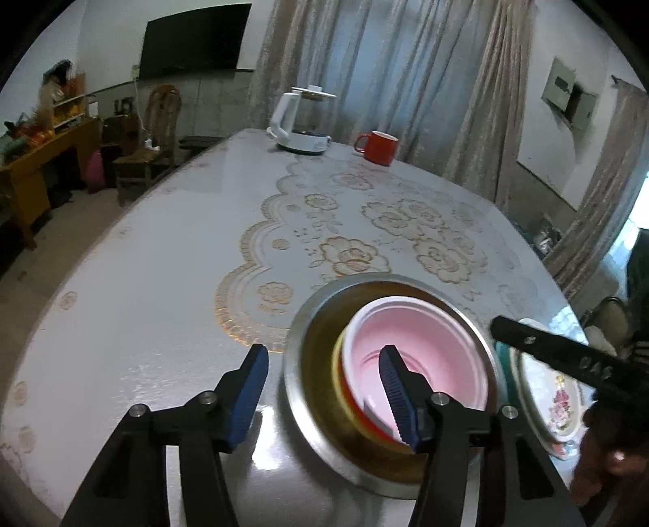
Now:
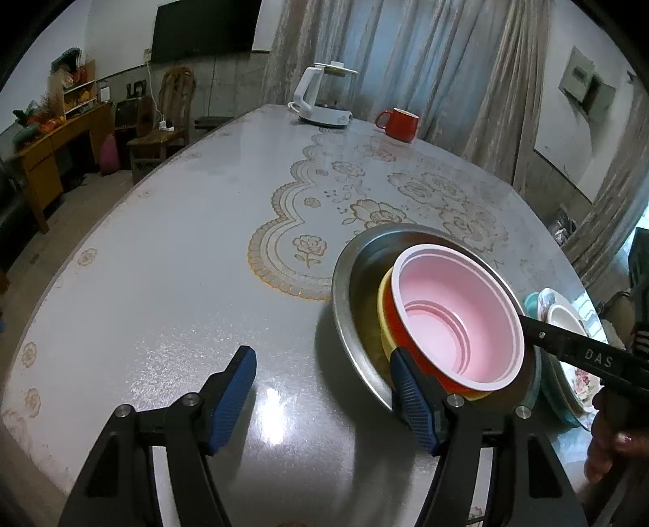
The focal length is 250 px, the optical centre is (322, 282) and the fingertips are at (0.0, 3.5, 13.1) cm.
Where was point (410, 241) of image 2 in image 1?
[372, 291]
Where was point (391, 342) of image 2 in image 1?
[342, 406]
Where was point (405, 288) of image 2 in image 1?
[365, 340]
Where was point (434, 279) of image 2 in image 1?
[395, 329]
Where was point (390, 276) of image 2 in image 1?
[344, 337]
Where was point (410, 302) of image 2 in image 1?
[371, 352]
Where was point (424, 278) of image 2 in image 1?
[387, 327]
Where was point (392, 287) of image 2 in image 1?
[344, 350]
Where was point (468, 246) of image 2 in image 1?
[440, 284]
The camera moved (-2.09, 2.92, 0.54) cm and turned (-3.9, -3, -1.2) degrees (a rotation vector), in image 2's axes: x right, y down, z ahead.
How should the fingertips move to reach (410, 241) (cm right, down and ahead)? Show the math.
Same point in image 1: (372, 291)
Lens distortion: too large to triangulate
Depth ≈ 19.5 cm
Right of the camera ≈ 7.2 cm
Down from the camera ≈ -3.4 cm
From the fingertips = (right, down, depth) - fingertips = (7.2, -3.4, 19.5) - (0.0, 3.5, 13.1) = (7.2, -6.9, 6.4) cm
Between the fingers? no
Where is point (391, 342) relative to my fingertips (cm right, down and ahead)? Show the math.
Same point in image 1: (342, 406)
Lens distortion: too large to triangulate
Depth ≈ 13.0 cm
Right of the camera ≈ 3.7 cm
Down from the camera ≈ 3.3 cm
From the fingertips = (right, down, depth) - fingertips = (3.7, 3.3, 13.0) - (0.0, 3.5, 13.1) = (3.7, -0.2, -0.1) cm
Between the fingers? maybe
